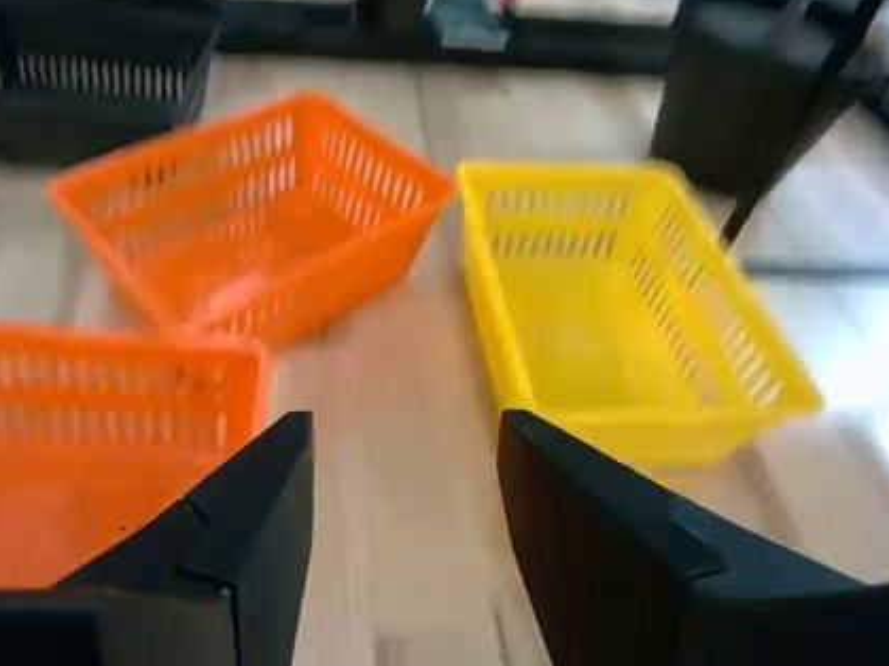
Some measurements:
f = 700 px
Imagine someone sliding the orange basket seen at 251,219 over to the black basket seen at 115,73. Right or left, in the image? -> left
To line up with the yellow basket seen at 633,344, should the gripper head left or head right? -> right
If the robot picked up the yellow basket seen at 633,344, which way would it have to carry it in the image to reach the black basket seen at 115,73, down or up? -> up
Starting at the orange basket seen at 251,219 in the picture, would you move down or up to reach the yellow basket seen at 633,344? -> down
